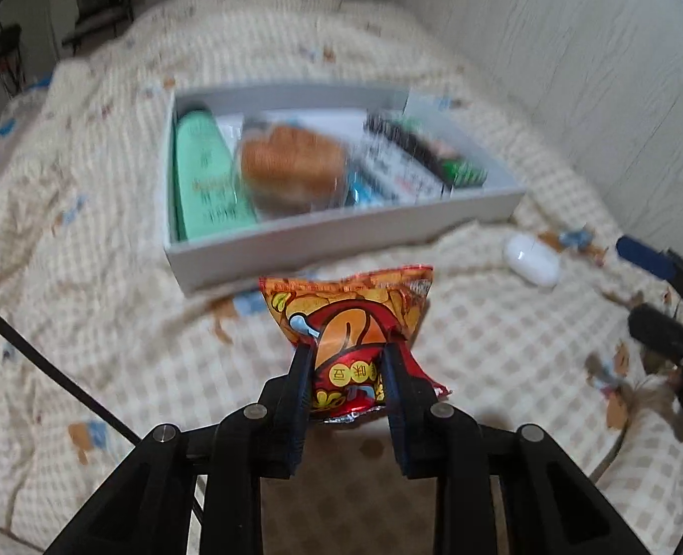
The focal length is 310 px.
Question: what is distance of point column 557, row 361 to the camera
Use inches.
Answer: The camera is 5.3 in from point column 557, row 361.

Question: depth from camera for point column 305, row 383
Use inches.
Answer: That's 3.7 in.

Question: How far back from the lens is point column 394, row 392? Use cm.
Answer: The camera is 9.1 cm from point column 394, row 392.

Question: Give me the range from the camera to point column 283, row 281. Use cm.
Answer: I'd estimate 14.0 cm.

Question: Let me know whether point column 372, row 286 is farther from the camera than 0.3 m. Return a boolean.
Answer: False

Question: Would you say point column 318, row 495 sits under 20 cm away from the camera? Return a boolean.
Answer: True

